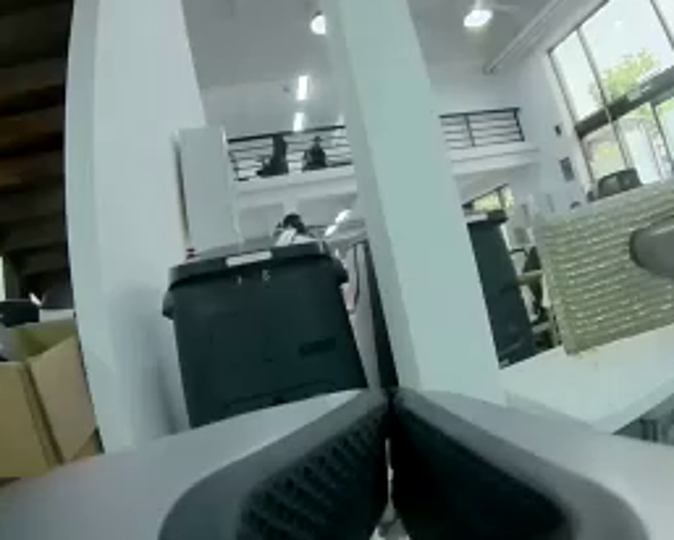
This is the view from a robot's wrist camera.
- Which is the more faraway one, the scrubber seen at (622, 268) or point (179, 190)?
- Point (179, 190) is further.
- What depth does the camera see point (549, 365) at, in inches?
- It's 44.5 inches away.
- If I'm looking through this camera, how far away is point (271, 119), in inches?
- Depth: 218.7 inches.
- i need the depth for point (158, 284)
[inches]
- It's 64.1 inches away.
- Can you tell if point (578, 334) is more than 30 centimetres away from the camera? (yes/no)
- No
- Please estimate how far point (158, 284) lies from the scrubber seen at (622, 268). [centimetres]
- Around 169.4 centimetres, point to point.
